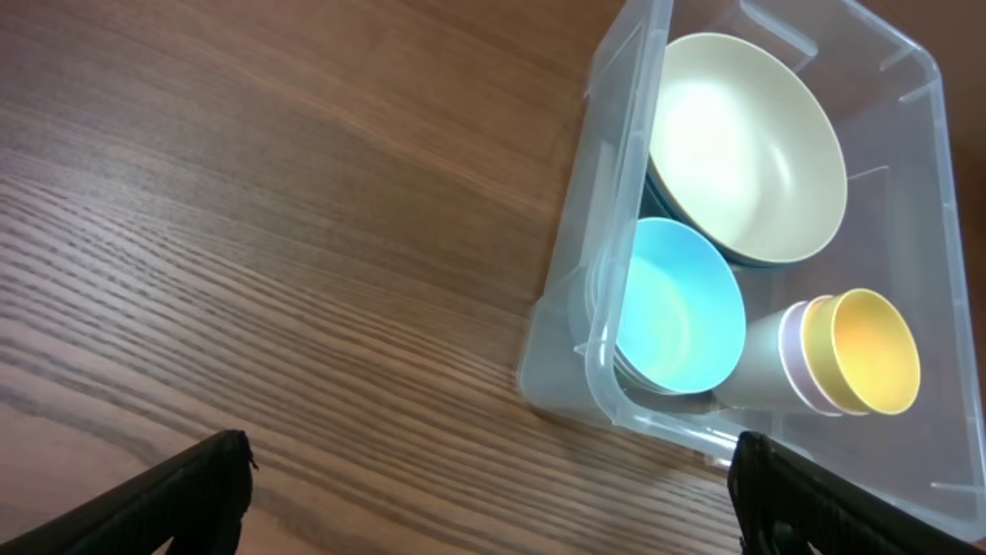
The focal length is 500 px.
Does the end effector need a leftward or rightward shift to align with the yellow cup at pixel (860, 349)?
right
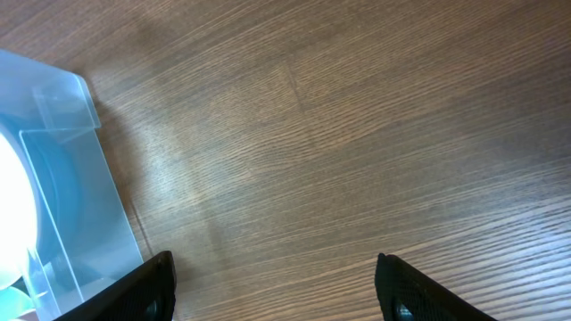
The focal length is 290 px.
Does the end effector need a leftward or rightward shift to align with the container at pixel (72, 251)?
left
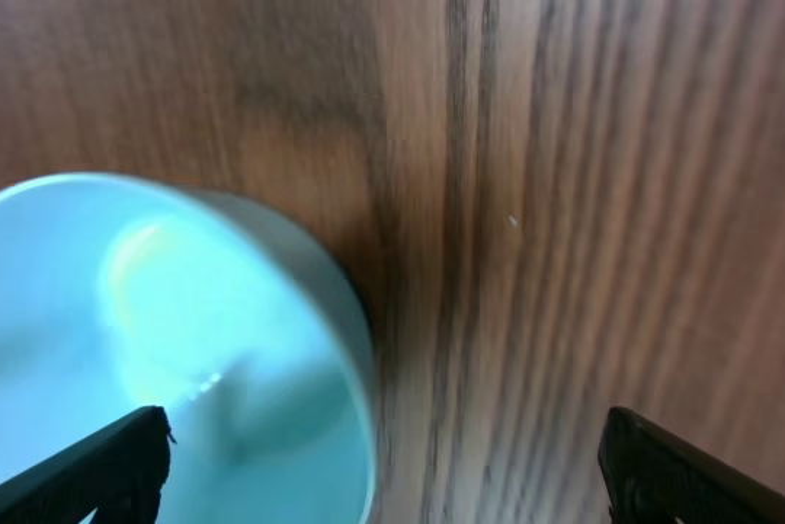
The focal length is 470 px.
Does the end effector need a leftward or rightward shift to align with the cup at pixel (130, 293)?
left
